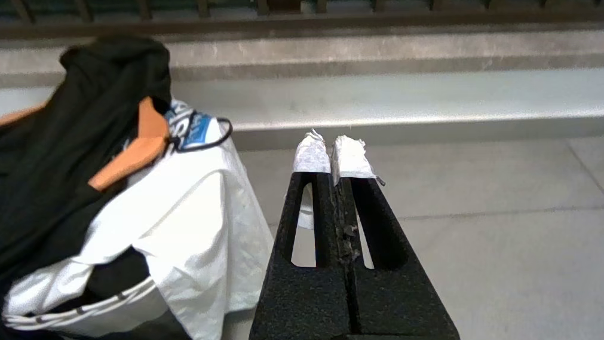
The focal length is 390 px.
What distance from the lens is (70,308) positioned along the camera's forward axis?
1.485 ft

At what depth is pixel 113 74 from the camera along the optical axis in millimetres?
611

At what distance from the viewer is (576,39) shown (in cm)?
85.1

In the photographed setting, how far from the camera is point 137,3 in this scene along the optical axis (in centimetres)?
80.5

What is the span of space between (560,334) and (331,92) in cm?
65.2

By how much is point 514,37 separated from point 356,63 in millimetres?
363

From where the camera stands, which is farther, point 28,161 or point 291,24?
point 291,24

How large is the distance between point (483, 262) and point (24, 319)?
2.522ft

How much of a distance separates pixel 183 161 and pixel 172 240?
9.3 centimetres

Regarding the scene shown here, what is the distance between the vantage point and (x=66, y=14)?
823 mm

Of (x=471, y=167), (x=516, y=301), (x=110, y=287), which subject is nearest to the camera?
(x=110, y=287)

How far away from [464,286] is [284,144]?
51.8cm

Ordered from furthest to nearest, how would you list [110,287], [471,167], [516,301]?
[471,167], [516,301], [110,287]

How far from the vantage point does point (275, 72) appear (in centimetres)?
82.0

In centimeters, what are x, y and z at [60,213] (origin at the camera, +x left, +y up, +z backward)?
(27.7, -4.9, -43.9)

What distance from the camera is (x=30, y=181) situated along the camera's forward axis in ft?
1.552

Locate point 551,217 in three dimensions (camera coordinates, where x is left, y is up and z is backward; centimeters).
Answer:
(-55.5, -10.4, -86.5)

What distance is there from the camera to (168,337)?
0.611 meters

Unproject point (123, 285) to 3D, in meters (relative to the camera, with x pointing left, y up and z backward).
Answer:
(0.202, -0.130, -0.437)

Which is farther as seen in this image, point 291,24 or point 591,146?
point 591,146

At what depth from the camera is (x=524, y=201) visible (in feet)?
2.933

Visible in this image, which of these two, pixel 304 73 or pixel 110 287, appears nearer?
pixel 110 287

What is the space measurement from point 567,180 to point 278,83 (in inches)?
28.85
